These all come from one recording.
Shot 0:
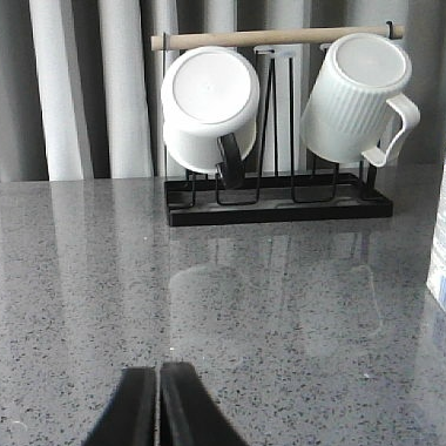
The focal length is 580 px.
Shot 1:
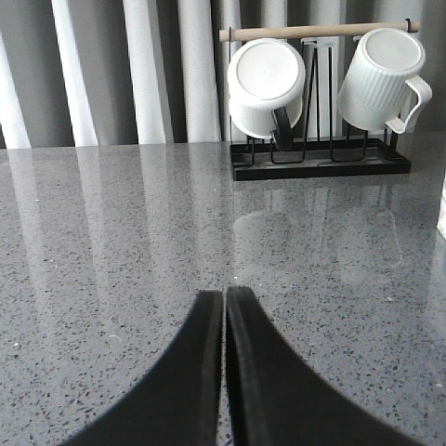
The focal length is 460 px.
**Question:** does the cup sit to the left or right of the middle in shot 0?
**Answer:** Right

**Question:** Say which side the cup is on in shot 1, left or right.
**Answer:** Right

